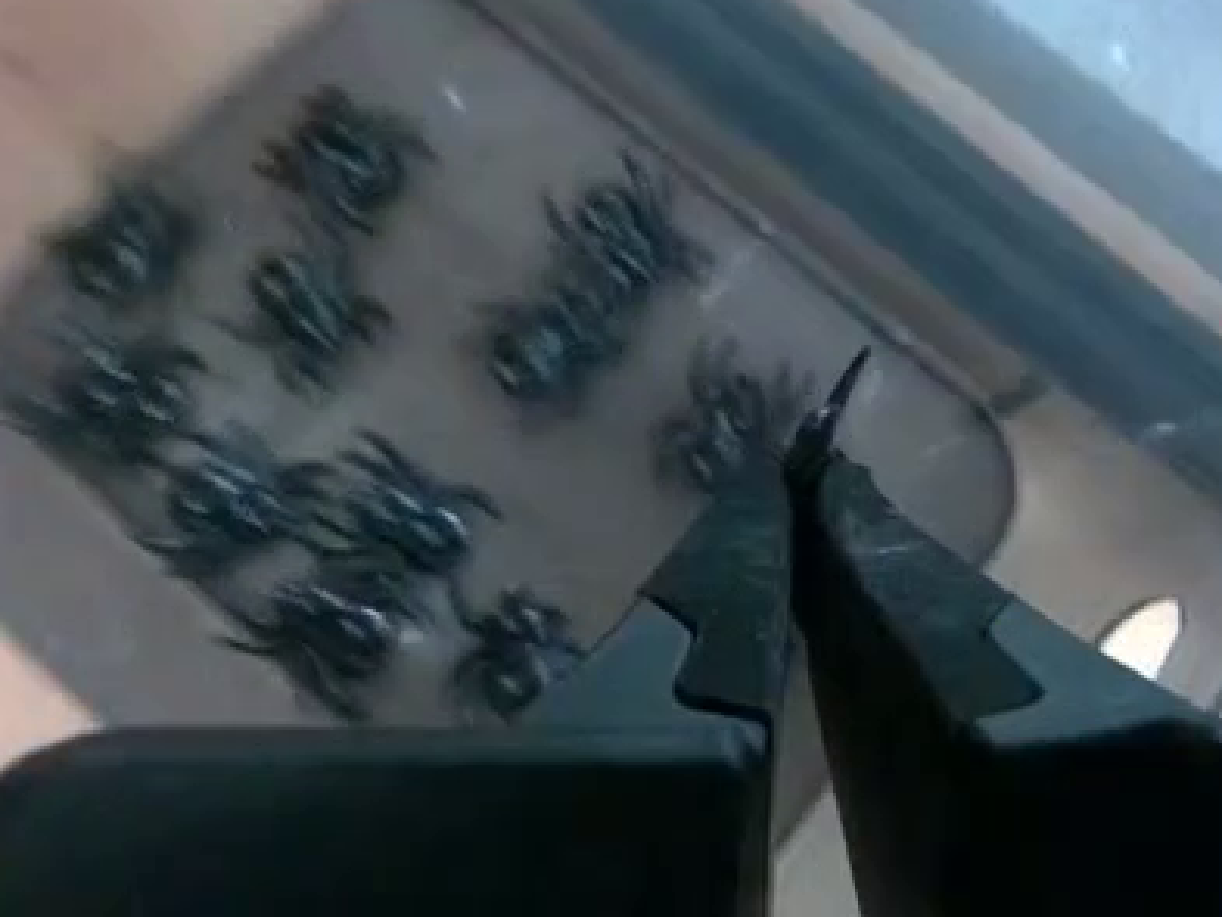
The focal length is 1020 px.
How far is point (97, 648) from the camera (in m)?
0.174
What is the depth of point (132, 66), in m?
0.206
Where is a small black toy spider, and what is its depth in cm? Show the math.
Location: (122, 250)
Opposite edges: (75, 290), (175, 206)
Size in the image = sqrt((175 - 75)**2 + (290 - 206)**2) = 131 px
Real size ~ 2.4 cm
Depth = focal length * real size / size in the image = 1020 * 2.4 / 131 = 18.7 cm
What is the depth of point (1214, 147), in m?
1.225
